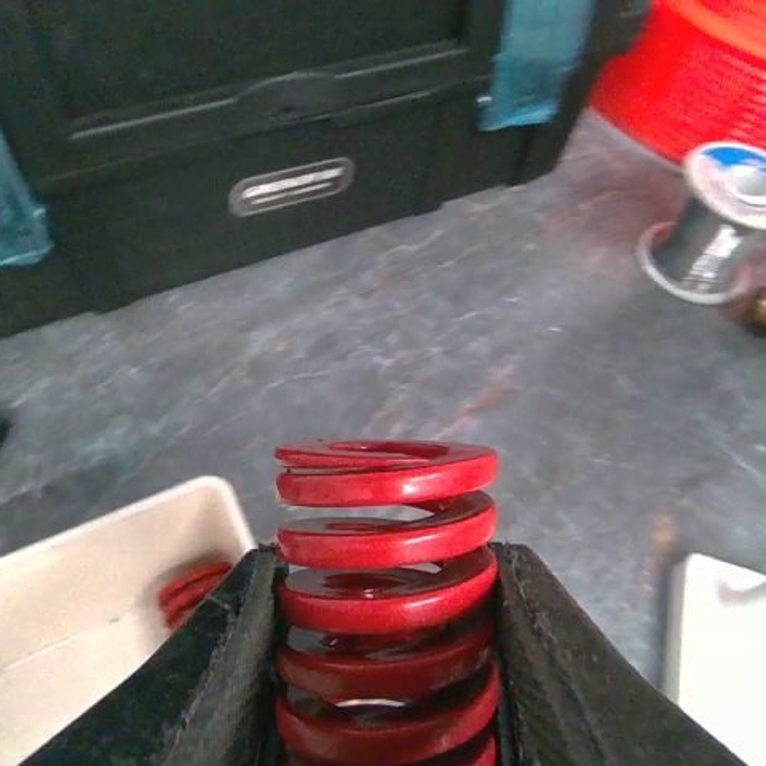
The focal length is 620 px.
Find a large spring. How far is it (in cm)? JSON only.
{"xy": [388, 671], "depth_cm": 7.4}
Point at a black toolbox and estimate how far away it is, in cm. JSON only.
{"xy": [174, 128], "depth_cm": 23.9}
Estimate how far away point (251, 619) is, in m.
0.073
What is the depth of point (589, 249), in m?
0.376
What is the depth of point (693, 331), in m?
0.349
